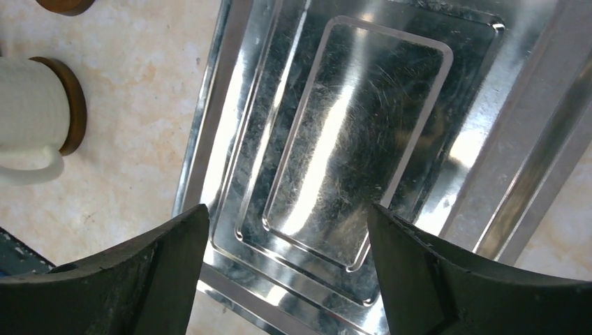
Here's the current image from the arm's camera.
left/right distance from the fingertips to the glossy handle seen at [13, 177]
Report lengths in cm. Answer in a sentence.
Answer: The left/right gap between the gripper fingers and the glossy handle seen at [13, 177] measures 24.8 cm left.
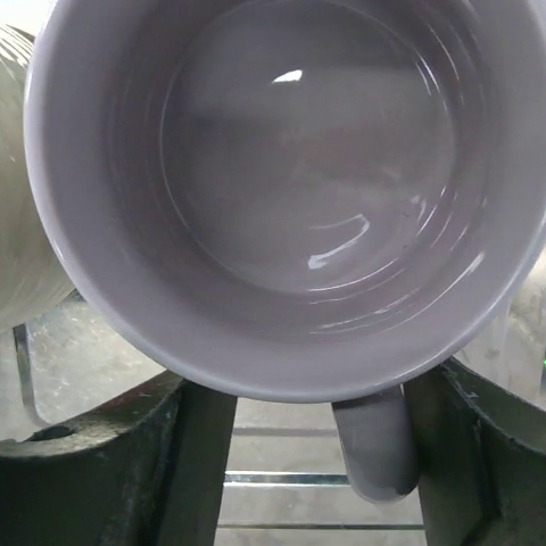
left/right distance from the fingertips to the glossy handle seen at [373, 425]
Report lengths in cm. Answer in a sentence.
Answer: The left/right gap between the gripper fingers and the glossy handle seen at [373, 425] measures 1.2 cm right.
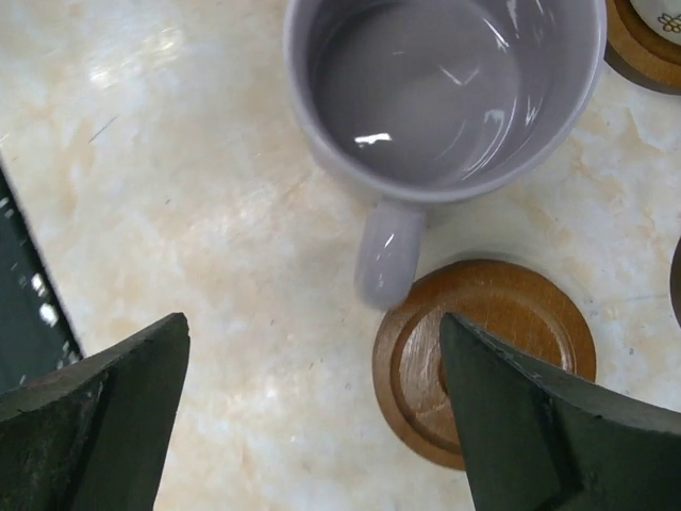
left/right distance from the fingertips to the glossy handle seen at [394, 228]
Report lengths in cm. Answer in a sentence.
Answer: The left/right gap between the gripper fingers and the glossy handle seen at [394, 228] measures 2.5 cm right.
